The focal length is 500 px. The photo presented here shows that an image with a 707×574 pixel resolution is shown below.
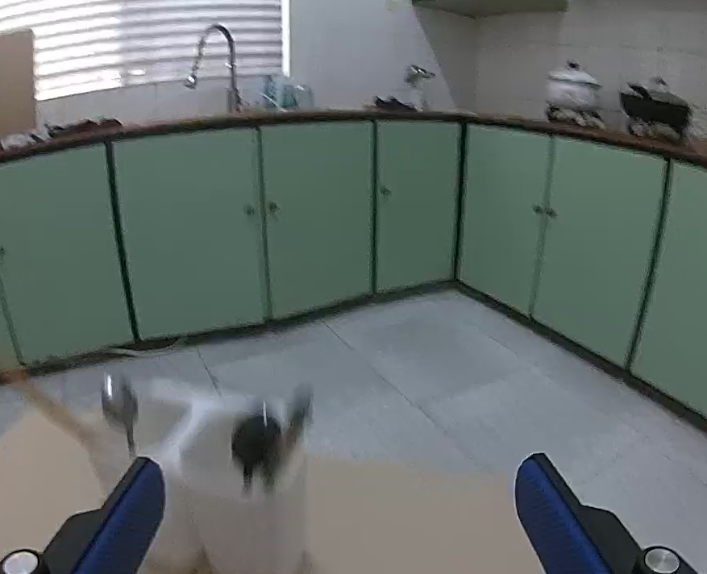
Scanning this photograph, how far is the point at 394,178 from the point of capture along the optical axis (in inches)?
75.44

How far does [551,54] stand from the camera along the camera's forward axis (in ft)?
6.913

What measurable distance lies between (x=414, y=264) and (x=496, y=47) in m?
1.371

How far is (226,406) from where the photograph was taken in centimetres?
32.5

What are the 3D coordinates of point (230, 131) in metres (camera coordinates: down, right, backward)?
(-0.509, -0.396, -1.522)

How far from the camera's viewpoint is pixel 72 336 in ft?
4.885

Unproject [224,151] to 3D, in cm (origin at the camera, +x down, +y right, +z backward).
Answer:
(-44.5, -41.6, -153.7)

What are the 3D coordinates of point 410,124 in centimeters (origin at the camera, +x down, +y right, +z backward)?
(-64.1, 22.6, -187.2)

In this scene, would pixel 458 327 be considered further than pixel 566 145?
Yes

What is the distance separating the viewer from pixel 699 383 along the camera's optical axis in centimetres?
120.7

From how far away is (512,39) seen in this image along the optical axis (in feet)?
7.564

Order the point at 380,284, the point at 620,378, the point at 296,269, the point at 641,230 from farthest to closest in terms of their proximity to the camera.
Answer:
1. the point at 380,284
2. the point at 296,269
3. the point at 620,378
4. the point at 641,230

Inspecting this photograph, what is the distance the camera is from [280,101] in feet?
6.922

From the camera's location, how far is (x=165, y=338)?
5.531ft

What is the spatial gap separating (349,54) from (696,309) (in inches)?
73.61

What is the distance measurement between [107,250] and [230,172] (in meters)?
0.476

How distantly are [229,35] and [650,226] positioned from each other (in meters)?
1.671

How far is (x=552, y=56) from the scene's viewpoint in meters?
2.100

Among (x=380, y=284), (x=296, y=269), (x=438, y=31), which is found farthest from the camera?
(x=438, y=31)

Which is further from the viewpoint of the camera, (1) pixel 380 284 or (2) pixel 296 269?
(1) pixel 380 284

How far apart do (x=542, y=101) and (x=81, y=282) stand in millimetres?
2195

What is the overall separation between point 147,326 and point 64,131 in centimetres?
73.6

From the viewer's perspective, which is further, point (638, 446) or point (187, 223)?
point (187, 223)
